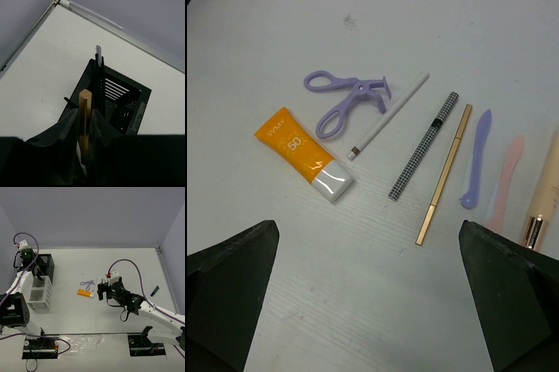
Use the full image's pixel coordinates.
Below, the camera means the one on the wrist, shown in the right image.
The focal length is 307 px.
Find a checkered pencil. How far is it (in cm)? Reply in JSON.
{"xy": [425, 146], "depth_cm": 30.5}
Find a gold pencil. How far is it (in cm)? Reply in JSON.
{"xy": [444, 174], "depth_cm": 29.9}
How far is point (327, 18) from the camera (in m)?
0.36
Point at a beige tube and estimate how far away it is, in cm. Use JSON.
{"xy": [549, 185], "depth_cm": 27.5}
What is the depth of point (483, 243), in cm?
11.7
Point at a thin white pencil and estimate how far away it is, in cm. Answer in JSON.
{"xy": [390, 115], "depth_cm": 31.9}
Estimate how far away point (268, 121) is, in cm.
33.0
